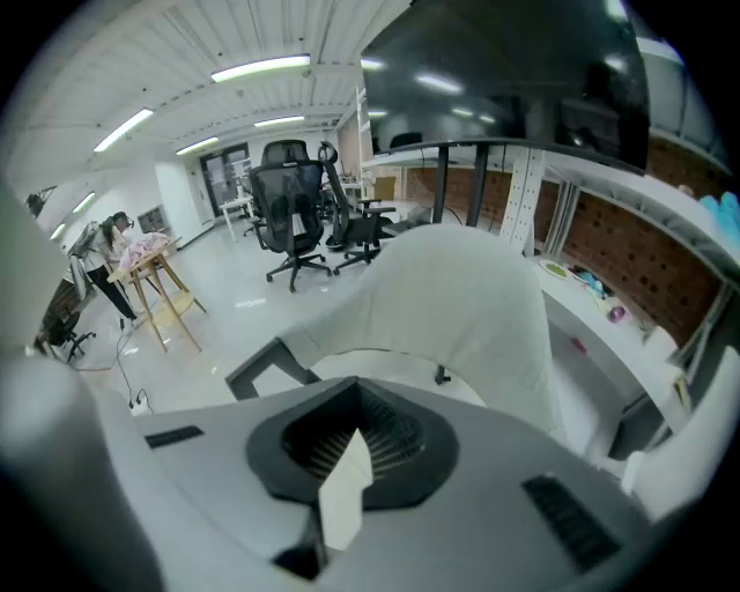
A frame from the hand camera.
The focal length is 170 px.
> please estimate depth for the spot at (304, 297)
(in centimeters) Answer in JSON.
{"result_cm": 141.5}
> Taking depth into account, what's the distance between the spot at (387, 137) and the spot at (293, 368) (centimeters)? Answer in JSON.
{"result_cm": 110.8}
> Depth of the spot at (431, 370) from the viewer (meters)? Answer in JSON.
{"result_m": 0.844}
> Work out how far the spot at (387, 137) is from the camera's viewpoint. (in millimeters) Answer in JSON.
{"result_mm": 735}
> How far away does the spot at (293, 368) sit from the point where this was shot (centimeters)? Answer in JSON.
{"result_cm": 30.8}
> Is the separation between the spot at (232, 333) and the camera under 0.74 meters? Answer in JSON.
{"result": false}
